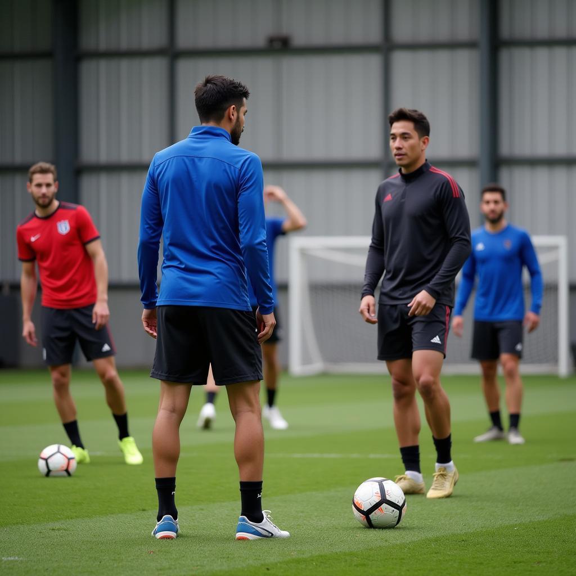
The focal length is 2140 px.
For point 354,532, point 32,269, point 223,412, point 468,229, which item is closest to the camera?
point 354,532

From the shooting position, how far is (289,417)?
24.4 m

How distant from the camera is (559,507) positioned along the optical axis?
11719 mm

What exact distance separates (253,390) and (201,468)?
5.79 metres

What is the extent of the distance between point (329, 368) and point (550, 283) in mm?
4808

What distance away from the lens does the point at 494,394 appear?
1903 cm

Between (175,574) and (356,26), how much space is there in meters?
37.7

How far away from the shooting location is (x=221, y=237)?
9.67 m

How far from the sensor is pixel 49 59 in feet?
155

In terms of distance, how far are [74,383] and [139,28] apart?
40.0 feet

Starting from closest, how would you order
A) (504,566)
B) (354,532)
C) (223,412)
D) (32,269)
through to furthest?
(504,566), (354,532), (32,269), (223,412)

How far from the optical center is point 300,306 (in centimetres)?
4097

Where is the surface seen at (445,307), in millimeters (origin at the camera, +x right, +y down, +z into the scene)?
(914, 116, 12430)

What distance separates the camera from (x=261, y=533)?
984 centimetres

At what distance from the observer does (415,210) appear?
41.0 ft

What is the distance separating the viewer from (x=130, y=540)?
991 centimetres

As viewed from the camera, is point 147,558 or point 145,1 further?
point 145,1

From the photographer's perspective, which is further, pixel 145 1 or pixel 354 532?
pixel 145 1

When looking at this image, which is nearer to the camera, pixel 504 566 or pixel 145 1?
pixel 504 566

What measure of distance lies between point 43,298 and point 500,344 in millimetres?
4374

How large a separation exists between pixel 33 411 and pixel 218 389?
290 centimetres

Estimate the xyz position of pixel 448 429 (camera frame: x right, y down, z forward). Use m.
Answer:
(0.94, 0.83, 12.54)

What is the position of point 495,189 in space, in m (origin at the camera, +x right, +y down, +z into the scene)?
(1.80, -0.85, 18.55)
